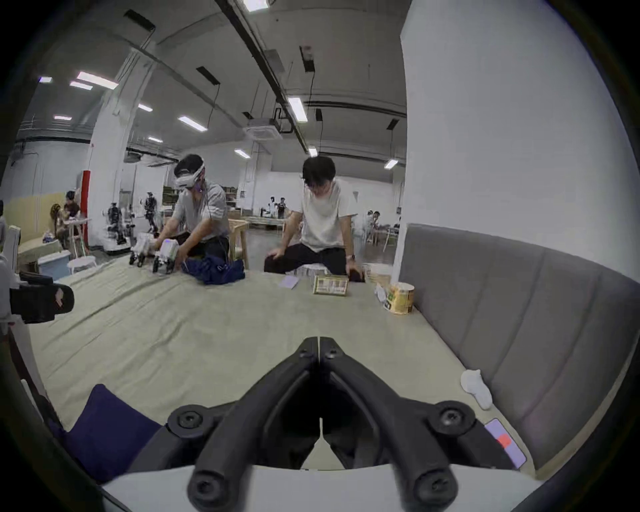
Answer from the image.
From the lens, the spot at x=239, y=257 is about 165 centimetres away.
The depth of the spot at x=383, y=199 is 859 centimetres.
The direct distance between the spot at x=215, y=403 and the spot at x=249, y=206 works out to 955 centimetres.
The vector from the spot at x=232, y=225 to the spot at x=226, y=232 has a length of 14 centimetres.
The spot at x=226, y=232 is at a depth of 138 centimetres.
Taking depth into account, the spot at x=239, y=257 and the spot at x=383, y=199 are 838 centimetres apart.
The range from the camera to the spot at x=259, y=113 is 650 centimetres.
